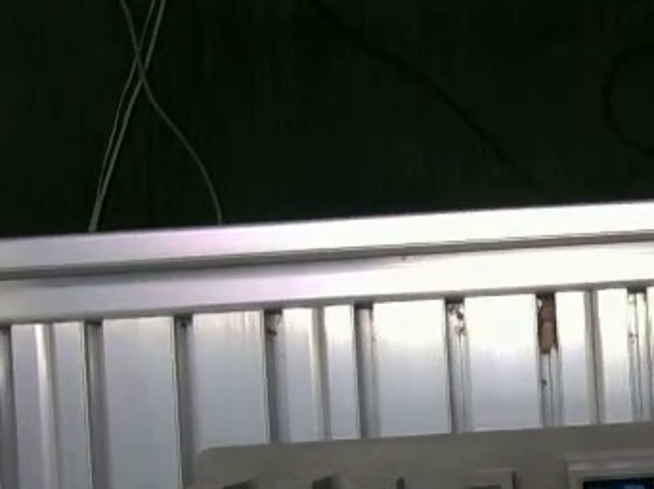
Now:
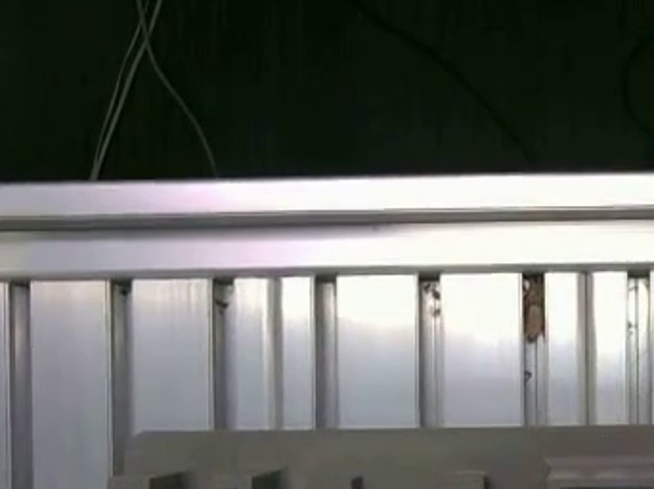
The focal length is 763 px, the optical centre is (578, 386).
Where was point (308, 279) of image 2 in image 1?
[348, 307]
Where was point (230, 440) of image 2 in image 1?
[287, 451]
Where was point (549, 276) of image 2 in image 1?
[559, 295]
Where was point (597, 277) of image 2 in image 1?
[601, 294]
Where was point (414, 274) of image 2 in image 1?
[440, 298]
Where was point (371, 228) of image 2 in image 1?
[402, 260]
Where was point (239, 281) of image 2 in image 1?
[287, 311]
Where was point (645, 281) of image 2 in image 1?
[642, 296]
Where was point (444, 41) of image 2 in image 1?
[432, 65]
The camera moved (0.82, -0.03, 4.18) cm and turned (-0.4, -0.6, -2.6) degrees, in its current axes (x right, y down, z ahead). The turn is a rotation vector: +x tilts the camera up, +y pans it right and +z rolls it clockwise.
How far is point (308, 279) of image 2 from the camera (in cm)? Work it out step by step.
In image 1: (348, 307)
Lens distortion: small
With the camera's turn undone = (348, 307) rotated by (0.4, 0.6, 2.6) degrees = (360, 292)
Parallax in x = 360 - 308 = 52 px
Pixels from centre = 360 - 578 = -218 px
Depth = (focal length * move right - pixels from centre * move ahead) / parallax = (763 * 0.82 - (-218) * 4.18) / 52 = (625.66 - (-911.24)) / 52 = 1536.9 / 52 = 29.6 cm
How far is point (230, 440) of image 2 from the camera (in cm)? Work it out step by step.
In image 1: (287, 451)
Lens distortion: small
With the camera's turn undone = (287, 451) rotated by (0.4, 0.6, 2.6) degrees = (294, 432)
Parallax in x = 294 - 230 = 64 px
Pixels from centre = 294 - 578 = -284 px
Depth = (focal length * move right - pixels from centre * move ahead) / parallax = (763 * 0.82 - (-284) * 4.18) / 64 = (625.66 - (-1187.12)) / 64 = 1812.78 / 64 = 28.3 cm
